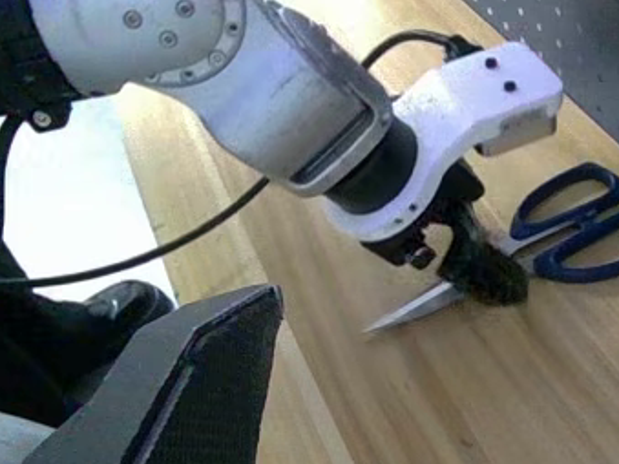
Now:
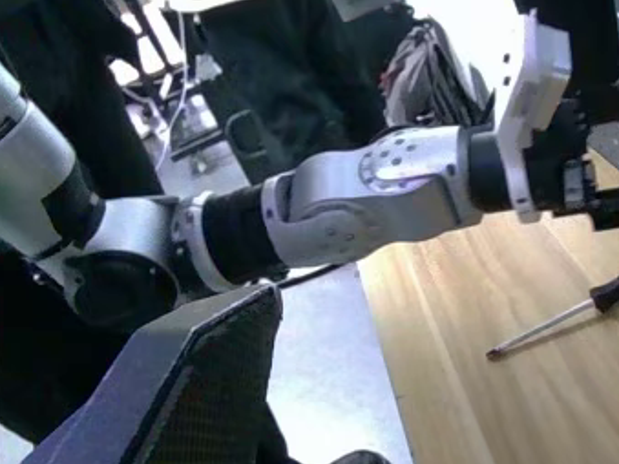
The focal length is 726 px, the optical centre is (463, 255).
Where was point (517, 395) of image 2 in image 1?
[305, 223]
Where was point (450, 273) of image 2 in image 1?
hidden
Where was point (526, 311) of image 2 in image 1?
hidden
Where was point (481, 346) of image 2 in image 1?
hidden
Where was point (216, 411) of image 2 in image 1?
on the gripper
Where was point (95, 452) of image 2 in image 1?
on the gripper
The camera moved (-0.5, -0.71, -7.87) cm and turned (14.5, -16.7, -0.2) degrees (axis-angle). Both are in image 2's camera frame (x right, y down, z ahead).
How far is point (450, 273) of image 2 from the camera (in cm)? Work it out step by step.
Match in image 1: hidden, so can't triangulate
Estimated depth ≈ 68.5 cm
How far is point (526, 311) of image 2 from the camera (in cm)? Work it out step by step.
Match in image 1: hidden, so can't triangulate
Estimated depth ≈ 60.1 cm
